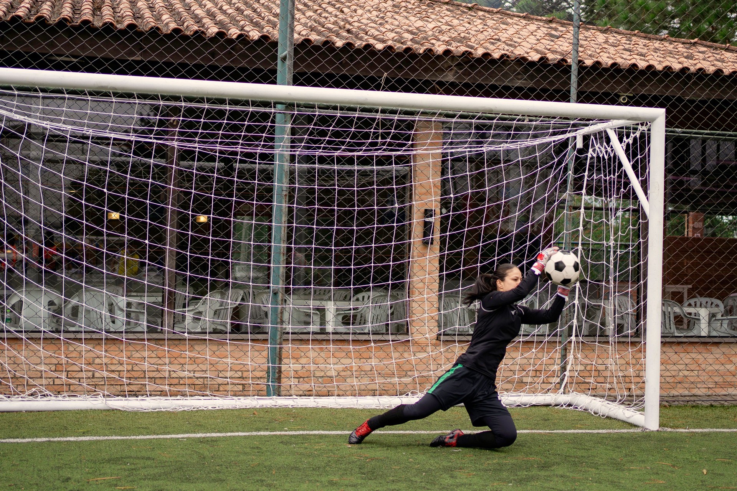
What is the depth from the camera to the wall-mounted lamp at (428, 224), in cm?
684.8
